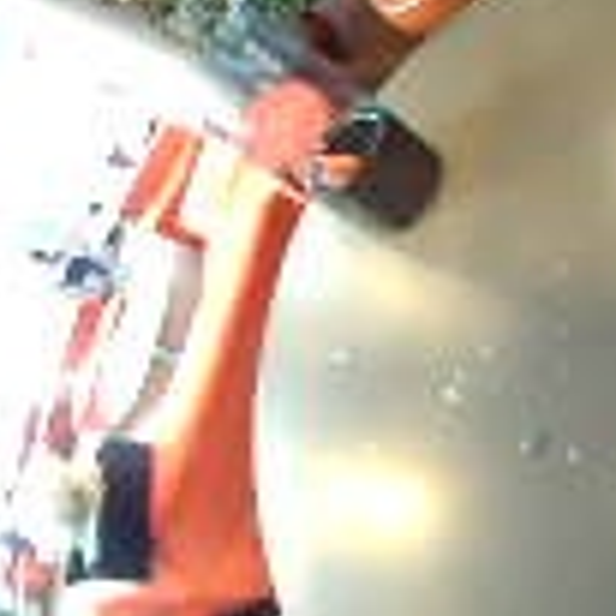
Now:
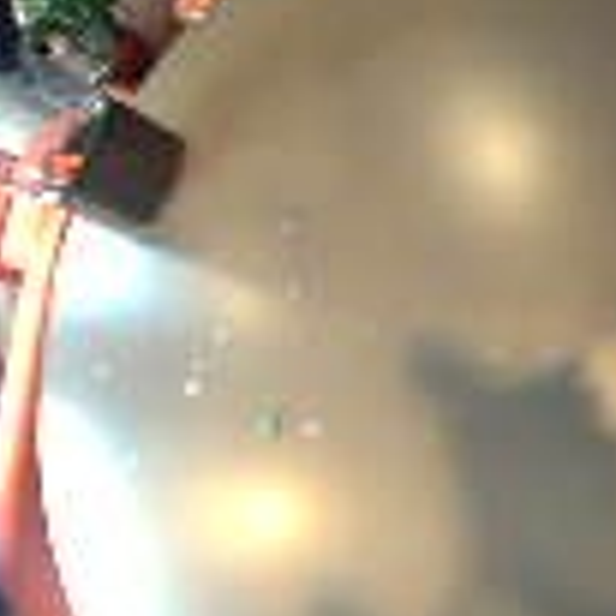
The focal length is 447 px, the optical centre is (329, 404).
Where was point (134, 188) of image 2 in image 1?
[396, 197]
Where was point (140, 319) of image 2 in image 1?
[385, 318]
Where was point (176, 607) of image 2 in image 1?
[397, 581]
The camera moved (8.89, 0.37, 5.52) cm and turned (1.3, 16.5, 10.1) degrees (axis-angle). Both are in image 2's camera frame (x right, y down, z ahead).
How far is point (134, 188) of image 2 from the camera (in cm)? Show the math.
Same point in image 1: (396, 197)
Lens distortion: too large to triangulate
Estimated depth ~ 36.3 cm
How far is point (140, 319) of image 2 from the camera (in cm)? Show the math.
Same point in image 1: (385, 318)
Lens distortion: too large to triangulate
Estimated depth ~ 37.1 cm
